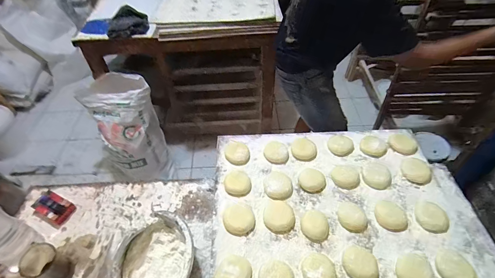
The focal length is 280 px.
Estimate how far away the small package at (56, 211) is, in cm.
72.4
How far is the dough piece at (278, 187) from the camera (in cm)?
70.3
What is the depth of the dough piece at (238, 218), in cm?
64.3
